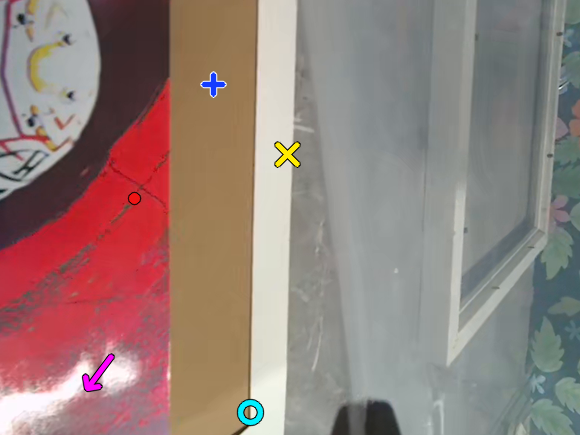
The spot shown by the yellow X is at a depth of 22.6 cm.
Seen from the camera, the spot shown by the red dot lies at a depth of 17.2 cm.
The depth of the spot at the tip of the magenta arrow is 17.3 cm.
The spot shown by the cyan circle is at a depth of 23.7 cm.
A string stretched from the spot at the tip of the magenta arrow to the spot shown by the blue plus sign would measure 10.1 cm.
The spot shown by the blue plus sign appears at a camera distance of 18.7 cm.
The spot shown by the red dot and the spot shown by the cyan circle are 11.3 cm apart.
